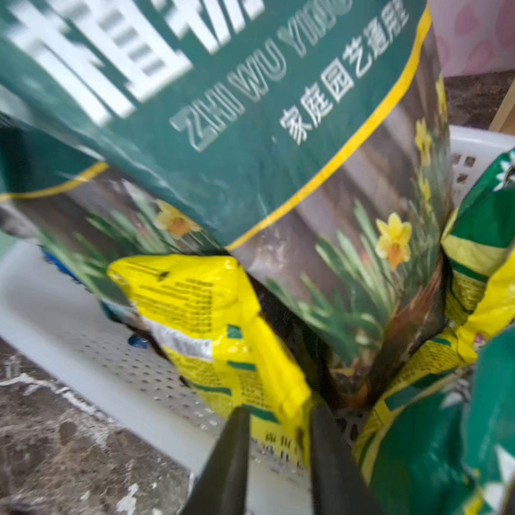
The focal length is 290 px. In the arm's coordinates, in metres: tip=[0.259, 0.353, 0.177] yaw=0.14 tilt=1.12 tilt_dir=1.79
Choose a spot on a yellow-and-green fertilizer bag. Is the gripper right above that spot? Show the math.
Yellow-and-green fertilizer bag: at (194, 299)
Spot straight below the gripper: (293, 443)
Gap right in the picture ≈ -0.027 m
Gap up in the picture ≈ 0.034 m
Picture right, in the arm's axes = (cos(yaw), sin(yaw)) = (cos(0.14), sin(0.14)) = (0.990, 0.140)
Picture up, in the arm's axes = (-sin(yaw), cos(yaw)) = (-0.140, 0.990)
Move = gap right × picture right + gap up × picture up = -0.027 × (0.990, 0.140) + 0.034 × (-0.140, 0.990) = (-0.031, 0.030) m
New position = tip + move = (0.259, 0.353) + (-0.031, 0.030) = (0.228, 0.383) m
Length of the move = √((-0.031)² + 0.030²) = 0.043 m
Lined up (within 0.02 m)? 0.043 ≥ 0.02, so no
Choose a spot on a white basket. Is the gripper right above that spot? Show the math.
White basket: at (42, 312)
Spot straight below the gripper: (293, 443)
Gap right in the picture ≈ -0.174 m
Gap up in the picture ≈ 0.076 m
Picture right, in the arm's axes = (cos(yaw), sin(yaw)) = (cos(0.14), sin(0.14)) = (0.990, 0.140)
Picture up, in the arm's axes = (-sin(yaw), cos(yaw)) = (-0.140, 0.990)
Move = gap right × picture right + gap up × picture up = -0.174 × (0.990, 0.140) + 0.076 × (-0.140, 0.990) = (-0.183, 0.051) m
New position = tip + move = (0.259, 0.353) + (-0.183, 0.051) = (0.076, 0.404) m
Length of the move = √((-0.183)² + 0.051²) = 0.190 m
Lined up (within 0.02 m)? 0.190 ≥ 0.02, so no
